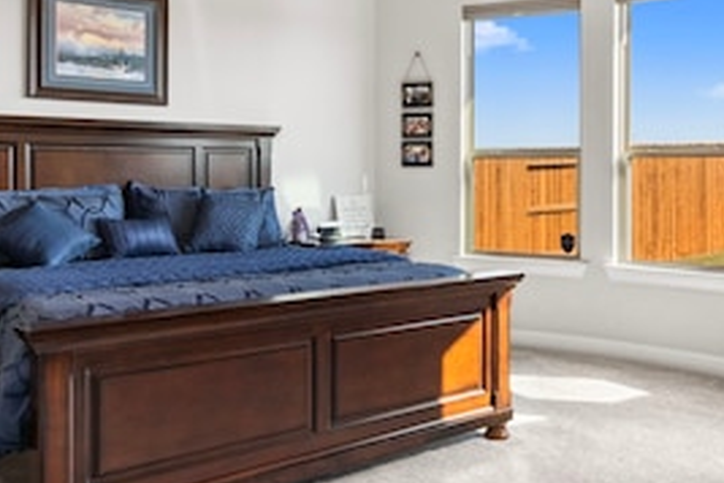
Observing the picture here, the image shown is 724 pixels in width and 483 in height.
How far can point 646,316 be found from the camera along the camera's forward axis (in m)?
4.98

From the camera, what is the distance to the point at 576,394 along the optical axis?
4.29 metres

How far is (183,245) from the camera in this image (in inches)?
177

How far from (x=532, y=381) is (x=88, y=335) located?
8.68ft

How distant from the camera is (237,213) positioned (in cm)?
459

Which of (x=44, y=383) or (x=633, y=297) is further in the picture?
(x=633, y=297)

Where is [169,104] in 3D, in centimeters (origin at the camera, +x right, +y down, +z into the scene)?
(-109, -80, 507)

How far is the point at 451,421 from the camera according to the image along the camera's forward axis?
3495 millimetres

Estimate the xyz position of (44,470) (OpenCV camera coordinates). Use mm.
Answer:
(-874, 631, 2560)

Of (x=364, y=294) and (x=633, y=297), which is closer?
(x=364, y=294)

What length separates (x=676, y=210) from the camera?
4.94 meters

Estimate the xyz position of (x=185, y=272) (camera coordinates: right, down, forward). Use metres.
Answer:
(-0.69, 0.12, 3.54)

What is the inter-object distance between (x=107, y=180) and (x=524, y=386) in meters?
2.44

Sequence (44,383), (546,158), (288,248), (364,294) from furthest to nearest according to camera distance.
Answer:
(546,158), (288,248), (364,294), (44,383)

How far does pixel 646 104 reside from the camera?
500 centimetres

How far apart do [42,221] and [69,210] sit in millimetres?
331

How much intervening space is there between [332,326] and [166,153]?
220 centimetres

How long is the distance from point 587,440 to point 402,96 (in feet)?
9.76

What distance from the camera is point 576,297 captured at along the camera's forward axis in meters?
5.30

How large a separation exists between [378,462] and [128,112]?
260 cm

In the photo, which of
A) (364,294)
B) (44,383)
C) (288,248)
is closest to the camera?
(44,383)

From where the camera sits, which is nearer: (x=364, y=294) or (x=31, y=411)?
(x=31, y=411)

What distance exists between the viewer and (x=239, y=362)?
9.63 feet
